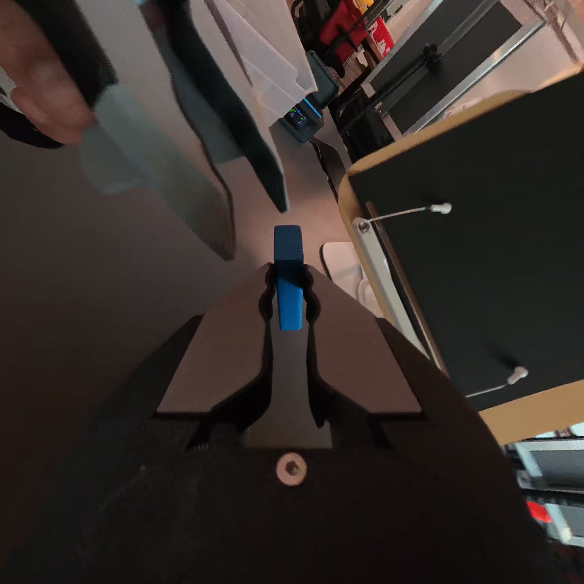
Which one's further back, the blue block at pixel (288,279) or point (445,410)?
The blue block at pixel (288,279) sits farther back.
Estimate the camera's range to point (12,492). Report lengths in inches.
That's 4.5 in.
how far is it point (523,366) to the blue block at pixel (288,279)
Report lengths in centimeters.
28.6 cm
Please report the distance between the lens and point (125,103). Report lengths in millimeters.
It's 76 mm away.
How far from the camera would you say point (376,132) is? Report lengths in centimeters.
Its depth is about 193.3 cm.
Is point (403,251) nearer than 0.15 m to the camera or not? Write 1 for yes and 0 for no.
0
